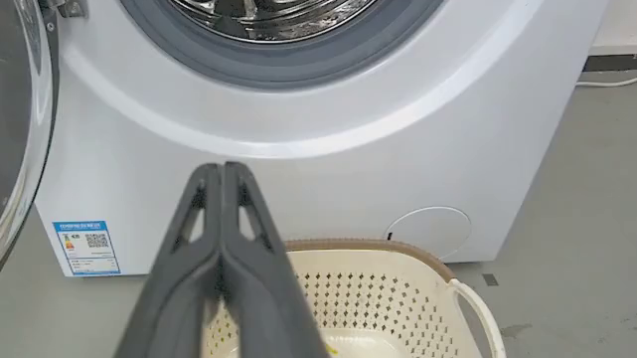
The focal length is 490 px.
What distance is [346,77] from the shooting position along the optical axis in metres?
0.516

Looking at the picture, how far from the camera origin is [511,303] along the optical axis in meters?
0.719

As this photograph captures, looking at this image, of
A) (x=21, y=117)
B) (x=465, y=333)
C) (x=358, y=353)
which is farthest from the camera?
(x=358, y=353)

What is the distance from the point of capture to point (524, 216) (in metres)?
0.840

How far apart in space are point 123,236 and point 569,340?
1.924ft

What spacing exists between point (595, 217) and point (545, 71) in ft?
1.410

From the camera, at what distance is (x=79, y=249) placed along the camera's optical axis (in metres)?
0.602

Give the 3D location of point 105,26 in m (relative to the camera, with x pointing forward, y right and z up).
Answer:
(0.433, -0.205, 0.147)

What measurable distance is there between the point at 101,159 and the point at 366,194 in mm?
312

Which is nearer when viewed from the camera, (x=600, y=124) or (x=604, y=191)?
(x=604, y=191)

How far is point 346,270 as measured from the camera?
0.592 meters

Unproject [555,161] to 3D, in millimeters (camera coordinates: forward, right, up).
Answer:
(957, 421, 33)

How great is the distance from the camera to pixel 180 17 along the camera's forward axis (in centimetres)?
45.6

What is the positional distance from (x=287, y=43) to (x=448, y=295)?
12.32 inches

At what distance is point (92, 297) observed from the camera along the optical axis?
0.655 m

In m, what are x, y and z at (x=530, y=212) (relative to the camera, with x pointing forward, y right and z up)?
(0.851, 0.334, -0.053)

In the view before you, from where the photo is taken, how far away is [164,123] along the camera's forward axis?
1.664 ft

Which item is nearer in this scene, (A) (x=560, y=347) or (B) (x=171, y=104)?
(B) (x=171, y=104)

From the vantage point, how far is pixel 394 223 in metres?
0.645

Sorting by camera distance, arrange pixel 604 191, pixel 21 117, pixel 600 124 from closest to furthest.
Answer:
1. pixel 21 117
2. pixel 604 191
3. pixel 600 124

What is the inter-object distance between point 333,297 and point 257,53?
1.018 feet

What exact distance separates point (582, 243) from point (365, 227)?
379 mm

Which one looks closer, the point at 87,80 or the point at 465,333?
the point at 87,80
